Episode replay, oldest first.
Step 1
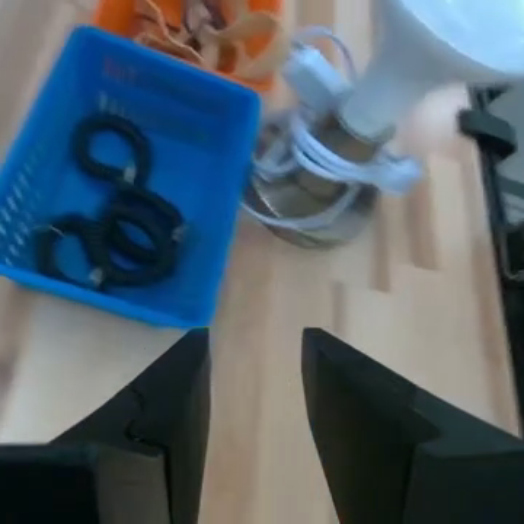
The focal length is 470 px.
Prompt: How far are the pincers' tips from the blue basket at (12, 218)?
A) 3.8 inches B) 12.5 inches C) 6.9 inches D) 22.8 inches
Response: C

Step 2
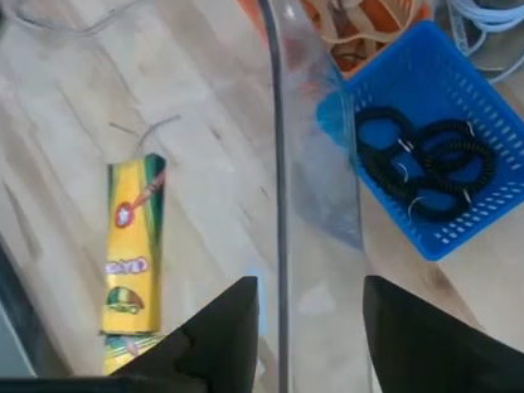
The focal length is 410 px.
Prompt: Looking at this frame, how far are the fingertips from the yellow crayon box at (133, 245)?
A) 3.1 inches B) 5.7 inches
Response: B

